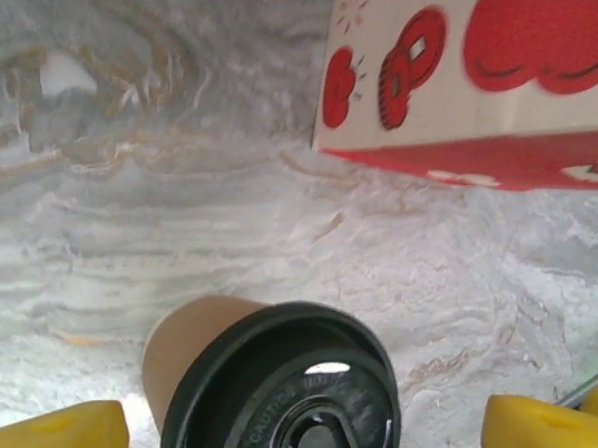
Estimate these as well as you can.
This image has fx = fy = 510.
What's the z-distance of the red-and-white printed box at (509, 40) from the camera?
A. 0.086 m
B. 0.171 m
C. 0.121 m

B

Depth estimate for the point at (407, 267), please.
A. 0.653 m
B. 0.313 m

B

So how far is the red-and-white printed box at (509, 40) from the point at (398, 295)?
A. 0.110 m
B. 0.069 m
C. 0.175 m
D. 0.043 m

C

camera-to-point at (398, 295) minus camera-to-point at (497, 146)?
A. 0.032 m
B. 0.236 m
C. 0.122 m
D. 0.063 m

C

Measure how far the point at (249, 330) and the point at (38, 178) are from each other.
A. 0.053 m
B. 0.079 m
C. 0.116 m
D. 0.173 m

C

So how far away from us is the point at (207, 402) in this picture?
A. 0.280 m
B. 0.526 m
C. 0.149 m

C

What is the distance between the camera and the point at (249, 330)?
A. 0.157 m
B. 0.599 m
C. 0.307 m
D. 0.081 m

A

